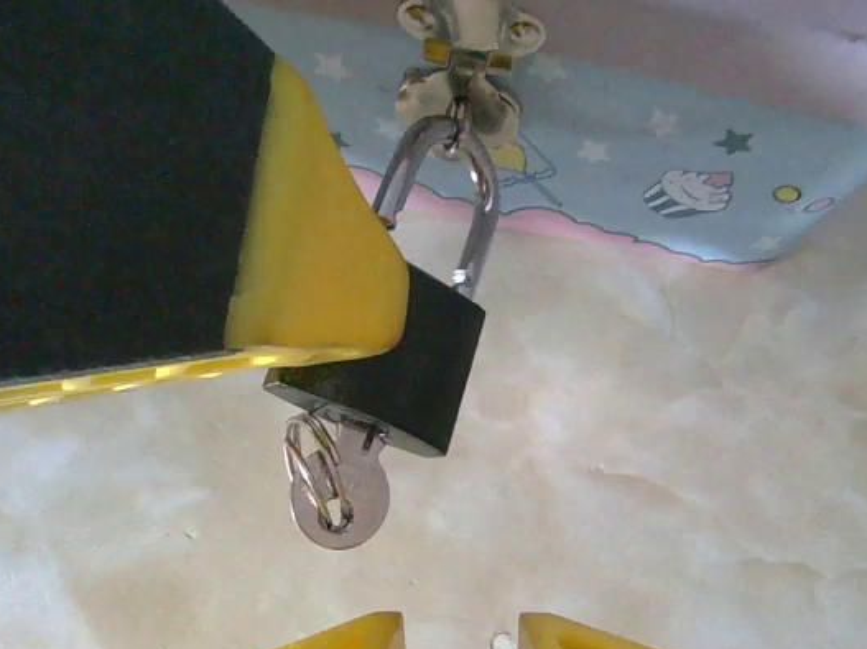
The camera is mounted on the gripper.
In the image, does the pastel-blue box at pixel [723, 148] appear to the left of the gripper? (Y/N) N
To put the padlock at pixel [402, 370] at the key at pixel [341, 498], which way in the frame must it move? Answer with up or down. down
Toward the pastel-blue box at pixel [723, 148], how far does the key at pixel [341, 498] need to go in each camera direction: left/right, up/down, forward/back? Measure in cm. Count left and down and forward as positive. -6.8, -6.2, 1.5
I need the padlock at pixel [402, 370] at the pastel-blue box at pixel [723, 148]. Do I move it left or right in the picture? right
